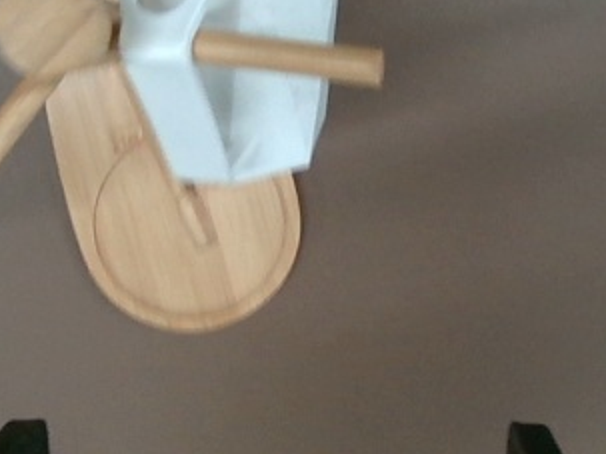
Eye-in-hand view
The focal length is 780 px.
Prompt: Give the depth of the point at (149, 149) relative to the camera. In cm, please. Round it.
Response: 47 centimetres.

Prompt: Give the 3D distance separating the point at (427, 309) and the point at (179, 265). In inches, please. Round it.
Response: 7 inches.

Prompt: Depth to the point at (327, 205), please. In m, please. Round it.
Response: 0.50 metres.

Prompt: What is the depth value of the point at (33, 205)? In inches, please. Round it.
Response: 19 inches.

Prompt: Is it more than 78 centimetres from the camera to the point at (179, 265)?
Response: No.

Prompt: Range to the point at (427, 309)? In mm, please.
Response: 530 millimetres.

